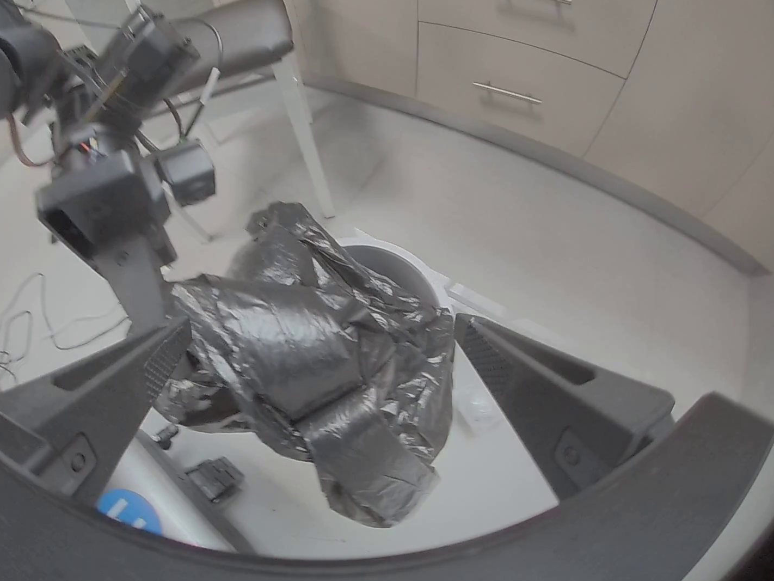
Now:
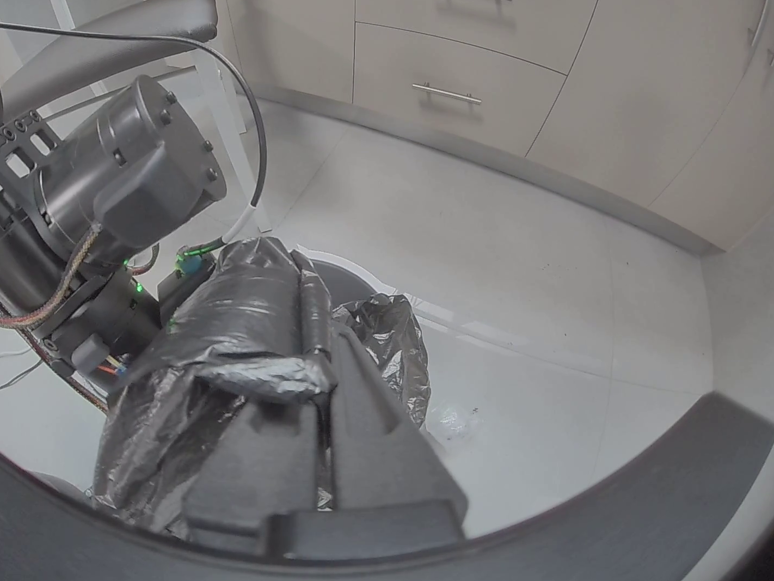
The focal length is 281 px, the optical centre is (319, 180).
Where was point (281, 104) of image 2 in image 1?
[346, 96]
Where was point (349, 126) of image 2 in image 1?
[411, 119]
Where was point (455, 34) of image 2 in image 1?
[516, 35]
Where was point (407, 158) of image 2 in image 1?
[467, 152]
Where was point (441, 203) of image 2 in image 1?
[498, 200]
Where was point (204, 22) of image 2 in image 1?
[283, 37]
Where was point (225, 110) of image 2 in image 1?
[300, 112]
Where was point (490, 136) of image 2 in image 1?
[549, 136]
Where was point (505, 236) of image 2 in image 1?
[558, 236]
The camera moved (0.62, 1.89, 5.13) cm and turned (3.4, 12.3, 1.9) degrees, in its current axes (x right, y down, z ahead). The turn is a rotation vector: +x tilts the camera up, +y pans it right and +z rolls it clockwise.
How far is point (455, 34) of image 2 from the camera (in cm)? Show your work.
Match in image 1: (516, 35)
Lens distortion: too large to triangulate
Depth by eye ≈ 46.9 cm
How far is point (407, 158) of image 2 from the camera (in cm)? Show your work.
Match in image 1: (467, 152)
Lens distortion: too large to triangulate
Depth by eye ≈ 73.9 cm
